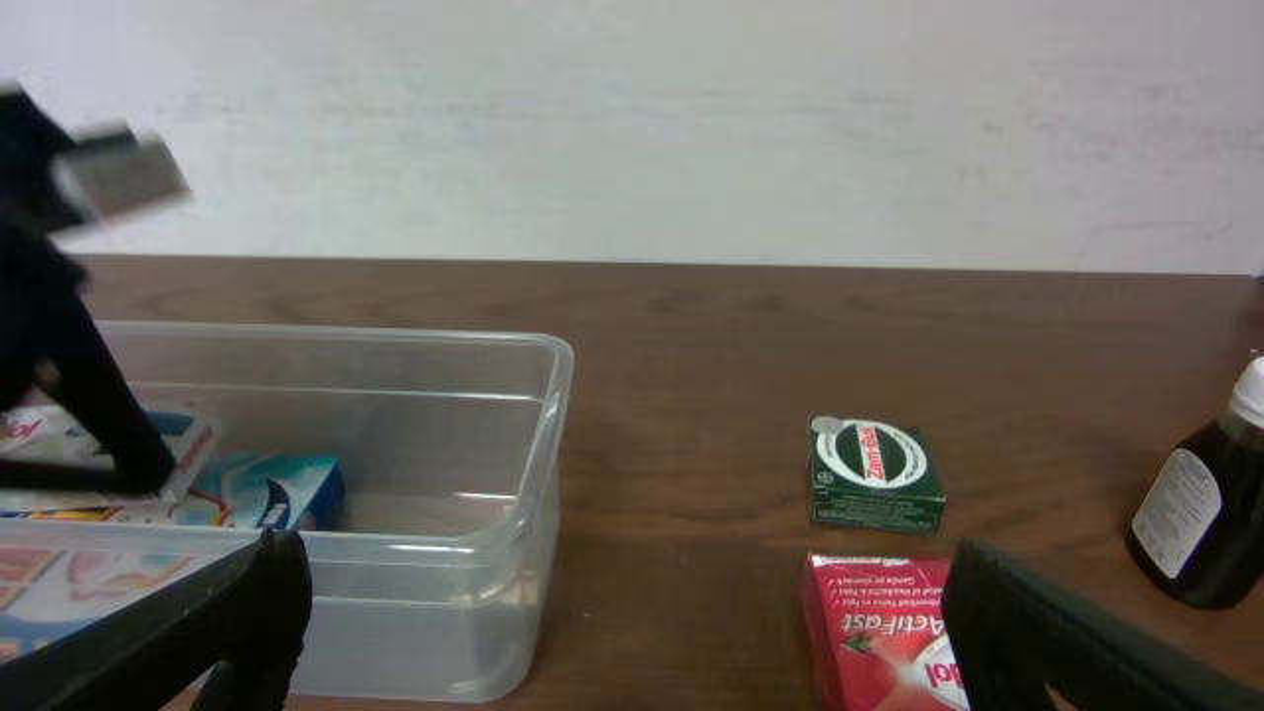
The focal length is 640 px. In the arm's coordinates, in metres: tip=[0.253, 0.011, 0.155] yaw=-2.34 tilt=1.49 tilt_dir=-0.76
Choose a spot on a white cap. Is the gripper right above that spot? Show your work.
White cap: pixel (1249, 392)
Going straight down, the gripper lands: below the image
Offset right in the image ≈ 0.244 m
Offset up in the image ≈ 0.150 m
Image right, in the arm's axes = (cos(yaw), sin(yaw)) = (cos(-2.34), sin(-2.34)) = (-0.696, -0.718)
Image up, in the arm's axes = (-sin(yaw), cos(yaw)) = (0.718, -0.696)
Move = offset right · image right + offset up · image up = 0.244 · (-0.696, -0.718) + 0.150 · (0.718, -0.696) = (-0.062, -0.280) m
New position = tip + move = (0.253, 0.011) + (-0.062, -0.280) = (0.191, -0.269) m
Distance to move = √((-0.062)² + (-0.280)²) = 0.287 m
Lined up (within 0.02 m)? 0.287 ≥ 0.02, so no
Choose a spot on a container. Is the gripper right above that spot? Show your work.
Container: pixel (431, 405)
Going straight down, the gripper lands: below the image
Offset right in the image ≈ -0.100 m
Offset up in the image ≈ 0.193 m
Image right, in the arm's axes = (cos(yaw), sin(yaw)) = (cos(-2.34), sin(-2.34)) = (-0.696, -0.718)
Image up, in the arm's axes = (-sin(yaw), cos(yaw)) = (0.718, -0.696)
Move = offset right · image right + offset up · image up = -0.100 · (-0.696, -0.718) + 0.193 · (0.718, -0.696) = (0.208, -0.063) m
New position = tip + move = (0.253, 0.011) + (0.208, -0.063) = (0.461, -0.052) m
Distance to move = √(0.208² + (-0.063)²) = 0.217 m
Lined up (within 0.02 m)? 0.217 ≥ 0.02, so no
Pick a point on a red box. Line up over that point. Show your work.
Red box: pixel (883, 660)
Going straight down, the gripper lands: below the image
Offset right in the image ≈ 0.085 m
Offset up in the image ≈ 0.078 m
Image right, in the arm's axes = (cos(yaw), sin(yaw)) = (cos(-2.34), sin(-2.34)) = (-0.696, -0.718)
Image up, in the arm's axes = (-sin(yaw), cos(yaw)) = (0.718, -0.696)
Move = offset right · image right + offset up · image up = 0.085 · (-0.696, -0.718) + 0.078 · (0.718, -0.696) = (-0.003, -0.115) m
New position = tip + move = (0.253, 0.011) + (-0.003, -0.115) = (0.250, -0.104) m
Distance to move = √((-0.003)² + (-0.115)²) = 0.115 m
Lined up before moving (within 0.02 m)? 0.115 ≥ 0.02, so no
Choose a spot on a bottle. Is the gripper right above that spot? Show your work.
Bottle: pixel (1195, 540)
Going straight down, the gripper lands: below the image
Offset right in the image ≈ 0.237 m
Offset up in the image ≈ 0.135 m
Image right, in the arm's axes = (cos(yaw), sin(yaw)) = (cos(-2.34), sin(-2.34)) = (-0.696, -0.718)
Image up, in the arm's axes = (-sin(yaw), cos(yaw)) = (0.718, -0.696)
Move = offset right · image right + offset up · image up = 0.237 · (-0.696, -0.718) + 0.135 · (0.718, -0.696) = (-0.068, -0.264) m
New position = tip + move = (0.253, 0.011) + (-0.068, -0.264) = (0.185, -0.253) m
Distance to move = √((-0.068)² + (-0.264)²) = 0.273 m
Lined up (within 0.02 m)? 0.273 ≥ 0.02, so no
